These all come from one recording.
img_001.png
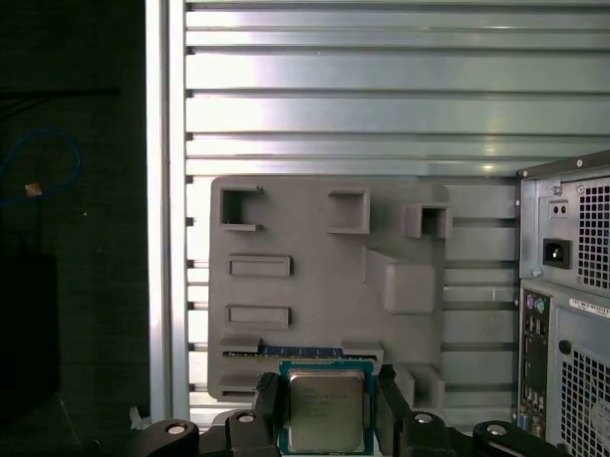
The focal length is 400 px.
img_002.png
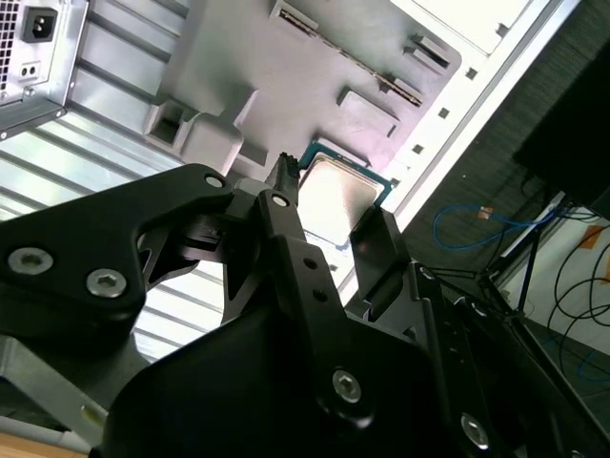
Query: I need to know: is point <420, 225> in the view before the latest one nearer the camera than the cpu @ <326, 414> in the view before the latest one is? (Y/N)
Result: N
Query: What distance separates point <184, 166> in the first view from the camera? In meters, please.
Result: 0.370
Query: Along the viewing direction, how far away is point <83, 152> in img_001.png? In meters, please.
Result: 1.211
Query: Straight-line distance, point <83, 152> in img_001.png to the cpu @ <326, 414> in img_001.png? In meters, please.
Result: 1.304
